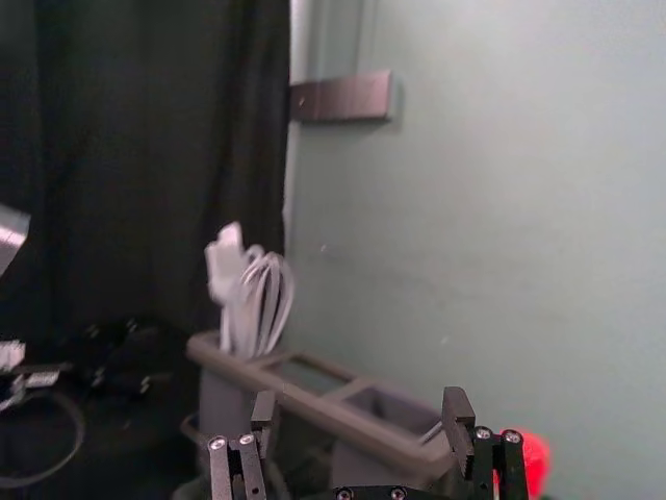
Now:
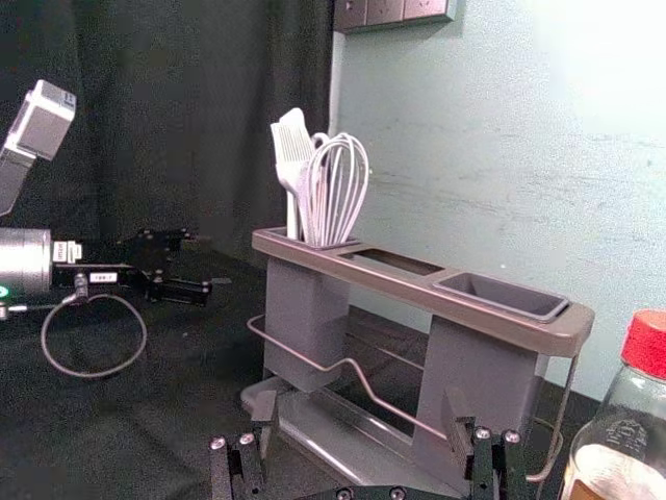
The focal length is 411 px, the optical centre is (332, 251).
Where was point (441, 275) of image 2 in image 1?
[348, 390]
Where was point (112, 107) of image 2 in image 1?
[72, 192]
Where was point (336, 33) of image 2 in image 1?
[292, 123]
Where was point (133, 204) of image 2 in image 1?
[88, 283]
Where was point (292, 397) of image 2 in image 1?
hidden
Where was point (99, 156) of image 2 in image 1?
[55, 239]
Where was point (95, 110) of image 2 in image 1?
[54, 196]
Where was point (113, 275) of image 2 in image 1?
[53, 376]
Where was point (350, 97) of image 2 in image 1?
[303, 179]
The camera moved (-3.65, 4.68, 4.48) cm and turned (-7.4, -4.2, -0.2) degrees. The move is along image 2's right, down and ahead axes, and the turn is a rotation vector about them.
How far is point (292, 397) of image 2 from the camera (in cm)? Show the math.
Match in image 1: hidden, so can't triangulate
Depth ~ 38.1 cm
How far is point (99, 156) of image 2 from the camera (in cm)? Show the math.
Match in image 1: (55, 239)
Lens distortion: small
Without the rotation = (55, 239) rotated by (7.4, 4.2, 0.2) degrees = (94, 186)
Parallax in y = 186 - 156 = 30 px
Pixels from centre = 186 - 251 = -65 px
Depth = (focal length * move down - pixels from centre * move ahead) / parallax = (411 * 4.68 - (-65) * 4.48) / 30 = (1923.48 - (-291.2)) / 30 = 2214.68 / 30 = 73.8 cm
